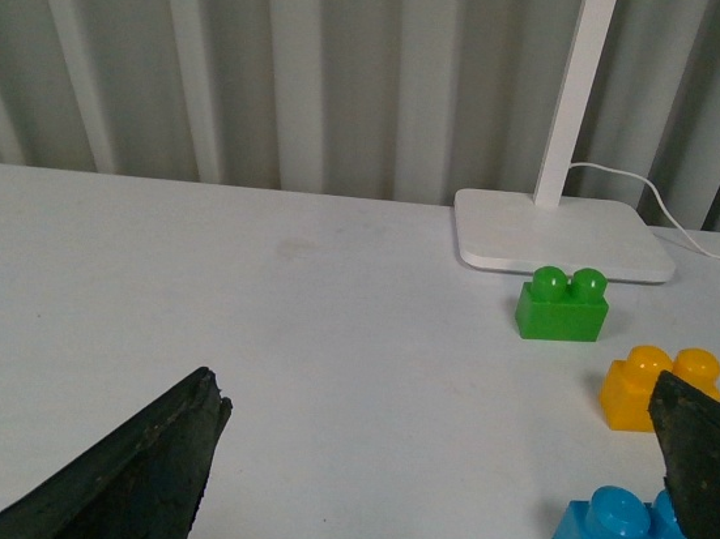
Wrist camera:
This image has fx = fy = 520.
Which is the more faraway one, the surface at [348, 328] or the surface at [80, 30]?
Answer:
surface at [80, 30]
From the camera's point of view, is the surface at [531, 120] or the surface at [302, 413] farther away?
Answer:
surface at [531, 120]
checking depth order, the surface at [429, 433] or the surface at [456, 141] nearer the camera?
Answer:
surface at [429, 433]
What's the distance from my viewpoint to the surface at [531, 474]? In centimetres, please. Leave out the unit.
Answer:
33.0
